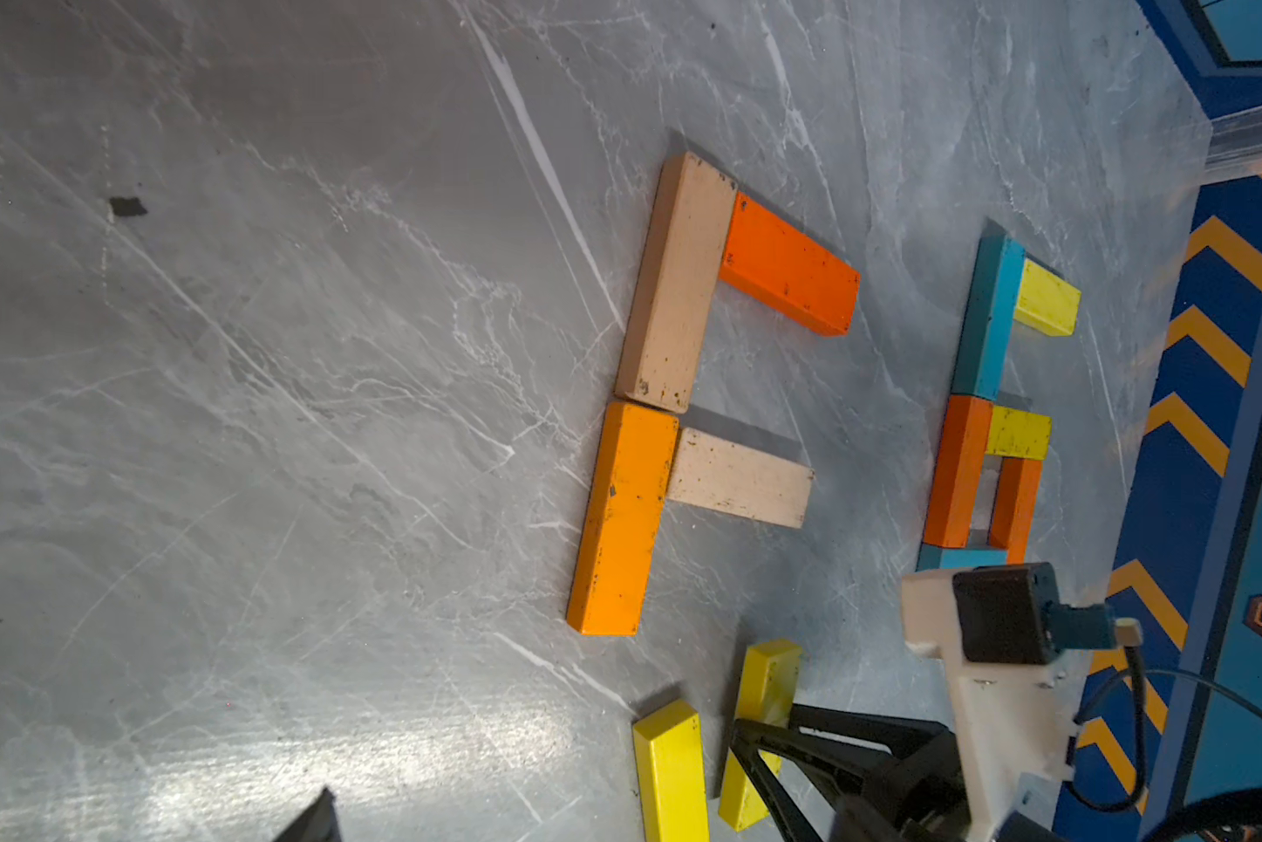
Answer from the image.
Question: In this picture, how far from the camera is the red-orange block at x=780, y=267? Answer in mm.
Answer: Approximately 257 millimetres

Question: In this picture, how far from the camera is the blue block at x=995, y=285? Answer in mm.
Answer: Approximately 356 millimetres

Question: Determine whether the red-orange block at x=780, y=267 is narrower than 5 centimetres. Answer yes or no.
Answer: Yes

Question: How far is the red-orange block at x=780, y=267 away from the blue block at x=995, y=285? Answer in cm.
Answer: Approximately 19.3 centimetres

